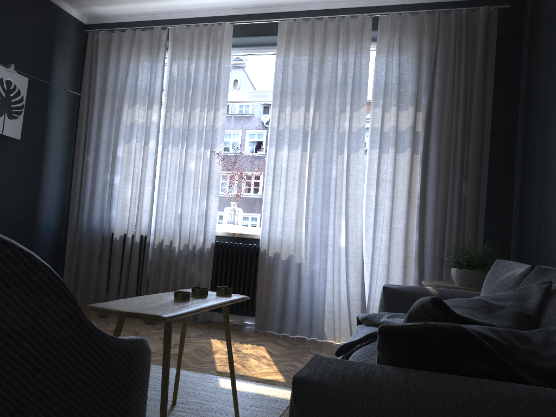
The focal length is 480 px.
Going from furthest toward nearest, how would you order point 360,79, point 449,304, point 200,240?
point 200,240 > point 360,79 > point 449,304

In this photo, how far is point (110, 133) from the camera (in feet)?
15.8

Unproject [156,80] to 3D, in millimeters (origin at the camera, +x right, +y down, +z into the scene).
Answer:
(-1193, -1332, 4711)

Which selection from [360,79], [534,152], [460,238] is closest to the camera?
[534,152]

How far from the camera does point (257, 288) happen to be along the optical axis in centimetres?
426

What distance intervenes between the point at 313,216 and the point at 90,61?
111 inches

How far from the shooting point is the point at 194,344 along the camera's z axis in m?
3.50

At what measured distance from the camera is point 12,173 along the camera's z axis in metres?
4.39

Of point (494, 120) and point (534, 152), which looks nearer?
point (534, 152)

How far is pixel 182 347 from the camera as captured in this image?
220cm

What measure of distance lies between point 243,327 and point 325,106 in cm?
208

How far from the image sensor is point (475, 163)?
12.3 ft

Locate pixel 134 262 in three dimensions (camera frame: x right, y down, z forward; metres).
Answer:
(-1.37, 0.44, 4.58)

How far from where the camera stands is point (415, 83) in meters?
3.97

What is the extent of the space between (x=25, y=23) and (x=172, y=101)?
1.49 m

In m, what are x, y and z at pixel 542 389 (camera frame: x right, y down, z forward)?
(0.44, 0.29, 0.80)

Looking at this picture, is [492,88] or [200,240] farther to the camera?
[200,240]

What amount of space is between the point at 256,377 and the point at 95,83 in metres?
3.58

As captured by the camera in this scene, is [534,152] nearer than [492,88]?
Yes

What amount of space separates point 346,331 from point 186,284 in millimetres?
1500

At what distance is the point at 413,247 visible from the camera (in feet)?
12.6

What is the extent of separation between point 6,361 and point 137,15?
4849 mm

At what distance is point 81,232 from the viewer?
4853mm
